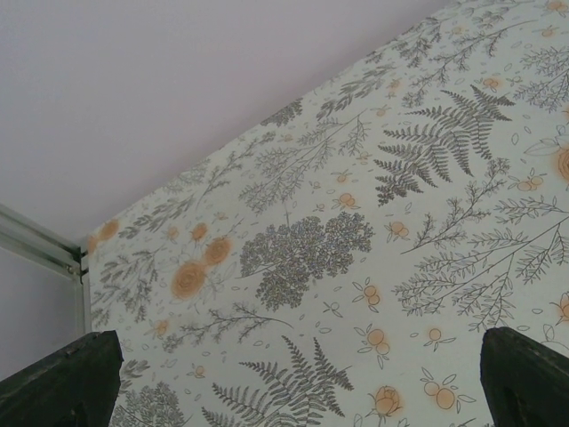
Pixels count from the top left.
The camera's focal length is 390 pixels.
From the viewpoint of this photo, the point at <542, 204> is 0.291 m away.
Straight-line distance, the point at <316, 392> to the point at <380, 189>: 0.184 m.
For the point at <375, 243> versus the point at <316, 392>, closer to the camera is the point at <316, 392>.
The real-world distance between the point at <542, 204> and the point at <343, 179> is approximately 0.169 m.
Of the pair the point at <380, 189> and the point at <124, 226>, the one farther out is the point at <124, 226>.
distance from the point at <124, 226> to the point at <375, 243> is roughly 0.313 m
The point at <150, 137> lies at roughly 0.453 m from the camera.
